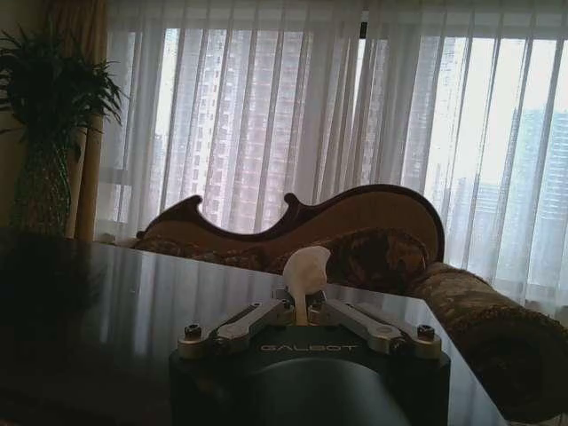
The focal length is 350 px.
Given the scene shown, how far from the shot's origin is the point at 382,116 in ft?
7.874

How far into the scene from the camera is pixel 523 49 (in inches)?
87.06

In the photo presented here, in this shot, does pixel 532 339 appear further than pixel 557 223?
No

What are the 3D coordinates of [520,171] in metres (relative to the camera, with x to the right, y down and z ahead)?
(1.555, -0.283, 2.217)

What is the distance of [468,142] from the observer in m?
2.286

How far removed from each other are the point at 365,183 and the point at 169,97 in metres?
1.627

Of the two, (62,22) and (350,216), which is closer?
(350,216)

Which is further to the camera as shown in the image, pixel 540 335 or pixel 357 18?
pixel 357 18

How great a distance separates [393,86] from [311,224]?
1243 millimetres

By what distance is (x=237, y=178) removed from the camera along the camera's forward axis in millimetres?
2586

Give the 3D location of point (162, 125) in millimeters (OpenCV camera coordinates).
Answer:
(-910, -704, 2704)

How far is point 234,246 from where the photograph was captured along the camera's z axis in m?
1.869

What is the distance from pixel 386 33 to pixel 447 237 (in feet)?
4.801

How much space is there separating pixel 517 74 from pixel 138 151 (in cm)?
275.2

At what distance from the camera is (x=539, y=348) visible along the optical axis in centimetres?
86.7

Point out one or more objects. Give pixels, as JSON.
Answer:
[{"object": "tissue", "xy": [304, 269]}]

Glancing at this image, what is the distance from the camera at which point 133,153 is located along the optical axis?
277.3 cm

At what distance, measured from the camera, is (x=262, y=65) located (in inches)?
99.73
